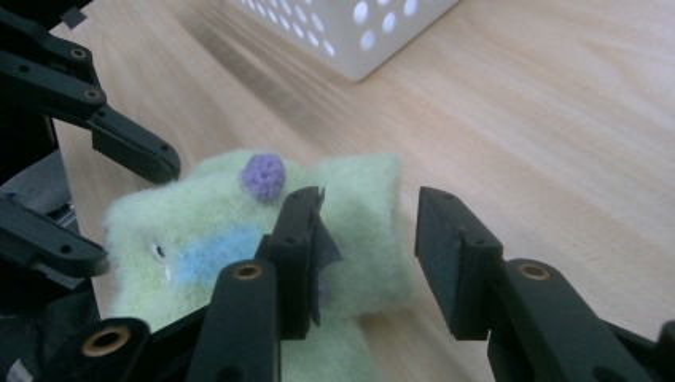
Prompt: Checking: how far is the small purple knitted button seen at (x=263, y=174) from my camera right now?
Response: It's 9.5 cm away.

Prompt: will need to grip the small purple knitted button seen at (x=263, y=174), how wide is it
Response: 1.2 cm or so.

